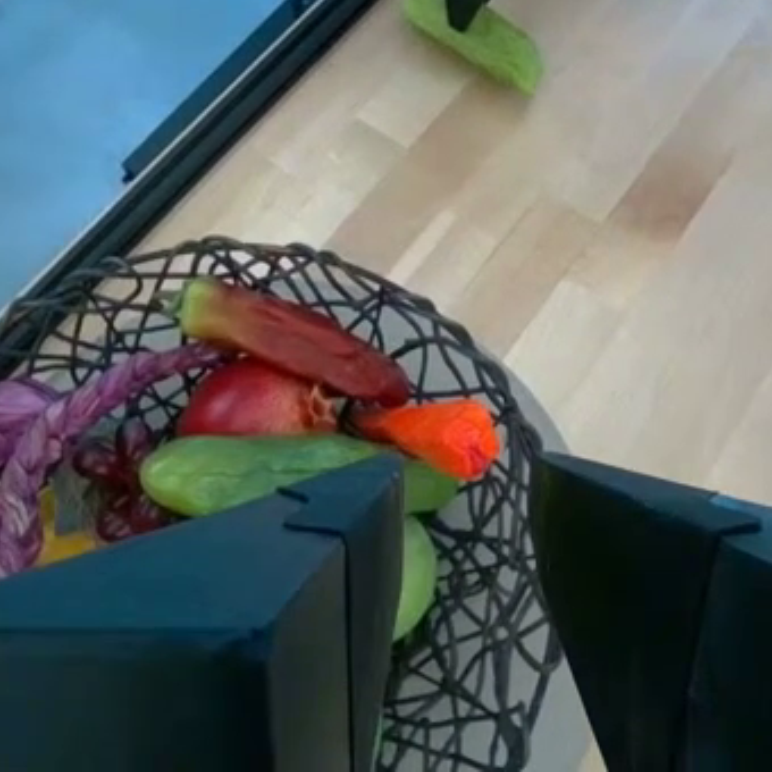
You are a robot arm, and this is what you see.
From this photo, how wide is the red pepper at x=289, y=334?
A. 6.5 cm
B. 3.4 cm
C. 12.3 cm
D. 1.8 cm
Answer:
B. 3.4 cm
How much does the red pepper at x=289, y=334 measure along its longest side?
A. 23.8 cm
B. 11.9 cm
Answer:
B. 11.9 cm
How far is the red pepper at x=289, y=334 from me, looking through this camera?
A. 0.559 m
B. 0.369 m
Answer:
B. 0.369 m
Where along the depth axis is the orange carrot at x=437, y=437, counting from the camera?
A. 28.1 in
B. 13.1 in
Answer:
B. 13.1 in
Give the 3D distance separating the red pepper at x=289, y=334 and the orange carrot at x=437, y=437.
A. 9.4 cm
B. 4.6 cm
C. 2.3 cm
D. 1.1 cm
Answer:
A. 9.4 cm
